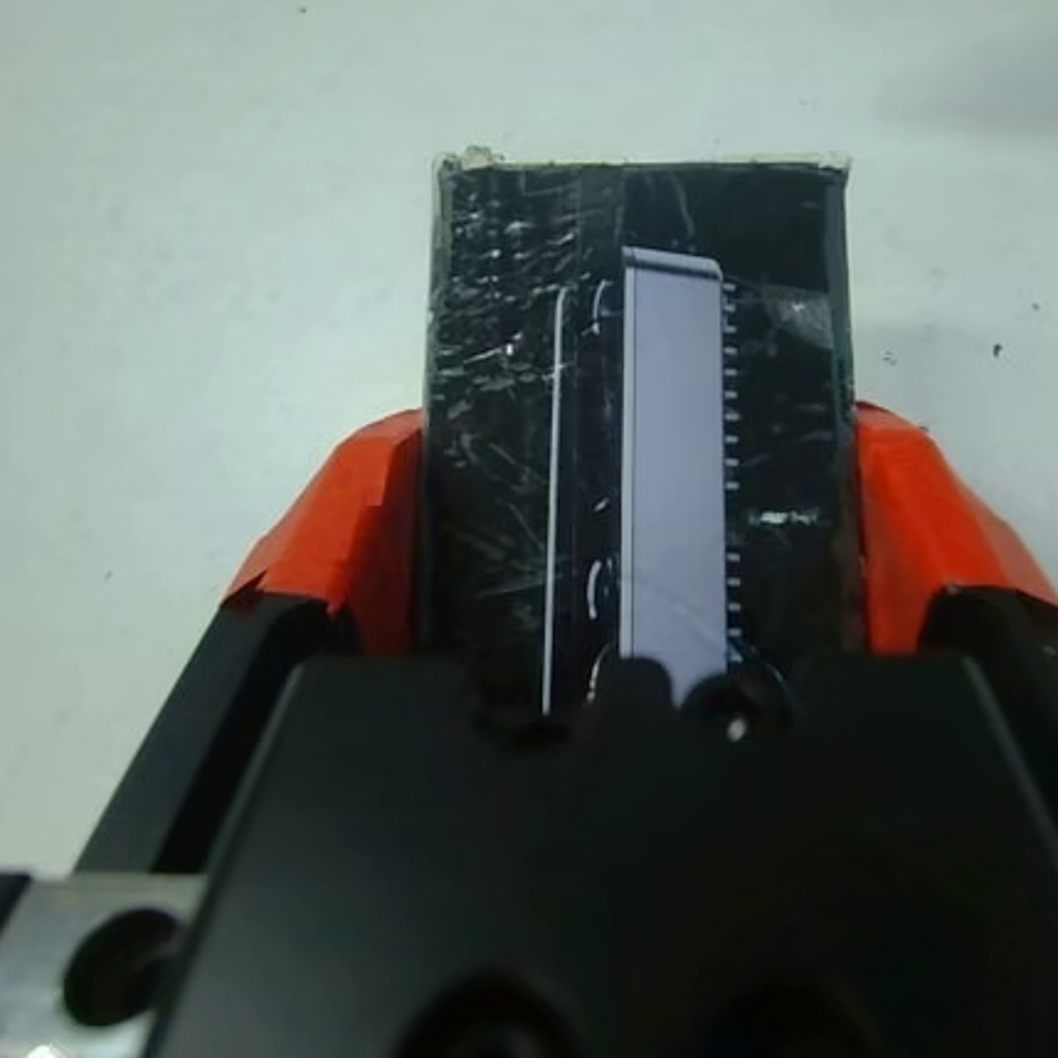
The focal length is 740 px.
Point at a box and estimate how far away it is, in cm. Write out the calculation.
Location: (639, 405)
Opposite edges: (427, 431), (852, 431)
Apparent size = 852 − 427 = 425 px
True size ≈ 5.8 cm
Distance = focal length × true size / apparent size = 740 × 5.8 / 425 = 10.1 cm
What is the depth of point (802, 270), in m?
0.10
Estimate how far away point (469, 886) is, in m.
0.05
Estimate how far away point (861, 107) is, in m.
0.16
